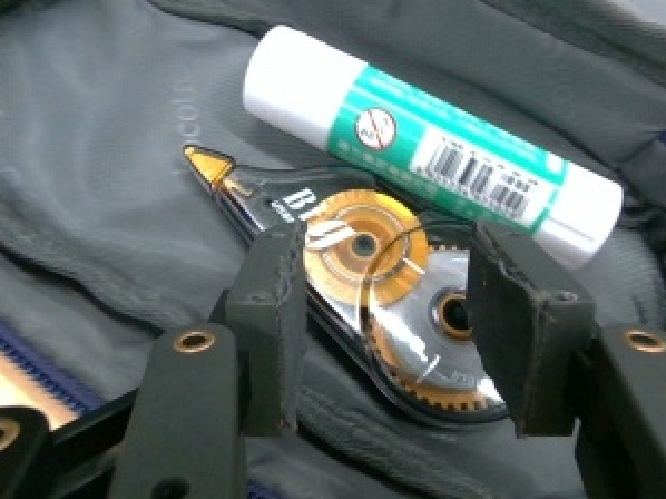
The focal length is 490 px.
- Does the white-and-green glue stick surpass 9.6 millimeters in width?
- Yep.
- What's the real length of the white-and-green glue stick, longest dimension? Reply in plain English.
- The true length of the white-and-green glue stick, not its pixel size, is 96 millimeters.
